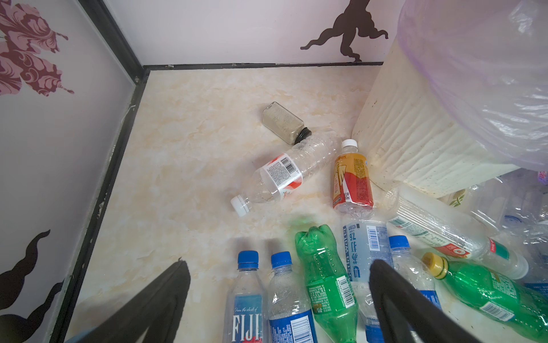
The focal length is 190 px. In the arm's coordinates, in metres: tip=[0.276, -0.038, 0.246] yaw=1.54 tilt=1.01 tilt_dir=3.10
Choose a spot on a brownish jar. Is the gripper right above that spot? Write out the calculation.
Brownish jar: at (282, 121)
Going straight down, the gripper lands at: (272, 282)
Error right in the picture ≈ 0.018 m
Error up in the picture ≈ 0.267 m
Picture right, in the arm's axes = (cos(yaw), sin(yaw)) = (cos(1.54), sin(1.54)) = (0.031, 1.000)
Picture up, in the arm's axes = (-sin(yaw), cos(yaw)) = (-1.000, 0.031)
Move = error right × picture right + error up × picture up = 0.018 × (0.031, 1.000) + 0.267 × (-1.000, 0.031) = (-0.266, 0.026) m
New position = tip + move = (0.276, -0.038) + (-0.266, 0.026) = (0.010, -0.012) m
Length of the move = √((-0.266)² + 0.026²) = 0.267 m
Lined up (within 0.02 m)? 0.267 ≥ 0.02, so no
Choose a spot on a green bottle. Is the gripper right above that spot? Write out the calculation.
Green bottle: at (325, 275)
Going straight down, the gripper lands at: (272, 282)
Error right in the picture ≈ 0.069 m
Error up in the picture ≈ 0.008 m
Picture right, in the arm's axes = (cos(yaw), sin(yaw)) = (cos(1.54), sin(1.54)) = (0.031, 1.000)
Picture up, in the arm's axes = (-sin(yaw), cos(yaw)) = (-1.000, 0.031)
Move = error right × picture right + error up × picture up = 0.069 × (0.031, 1.000) + 0.008 × (-1.000, 0.031) = (-0.006, 0.069) m
New position = tip + move = (0.276, -0.038) + (-0.006, 0.069) = (0.270, 0.031) m
Length of the move = √((-0.006)² + 0.069²) = 0.069 m
Lined up (within 0.02 m)? 0.069 ≥ 0.02, so no
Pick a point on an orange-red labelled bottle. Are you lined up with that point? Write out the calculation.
Orange-red labelled bottle: at (353, 178)
Going straight down, the gripper lands at: (272, 282)
Error right in the picture ≈ 0.133 m
Error up in the picture ≈ 0.142 m
Picture right, in the arm's axes = (cos(yaw), sin(yaw)) = (cos(1.54), sin(1.54)) = (0.031, 1.000)
Picture up, in the arm's axes = (-sin(yaw), cos(yaw)) = (-1.000, 0.031)
Move = error right × picture right + error up × picture up = 0.133 × (0.031, 1.000) + 0.142 × (-1.000, 0.031) = (-0.138, 0.137) m
New position = tip + move = (0.276, -0.038) + (-0.138, 0.137) = (0.138, 0.099) m
Length of the move = √((-0.138)² + 0.137²) = 0.194 m
Lined up (within 0.02 m)? 0.194 ≥ 0.02, so no
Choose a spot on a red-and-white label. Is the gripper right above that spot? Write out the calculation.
Red-and-white label: at (284, 175)
Going straight down, the gripper lands at: (272, 282)
Error right in the picture ≈ 0.018 m
Error up in the picture ≈ 0.143 m
Picture right, in the arm's axes = (cos(yaw), sin(yaw)) = (cos(1.54), sin(1.54)) = (0.031, 1.000)
Picture up, in the arm's axes = (-sin(yaw), cos(yaw)) = (-1.000, 0.031)
Move = error right × picture right + error up × picture up = 0.018 × (0.031, 1.000) + 0.143 × (-1.000, 0.031) = (-0.142, 0.022) m
New position = tip + move = (0.276, -0.038) + (-0.142, 0.022) = (0.134, -0.016) m
Length of the move = √((-0.142)² + 0.022²) = 0.144 m
Lined up (within 0.02 m)? 0.144 ≥ 0.02, so no
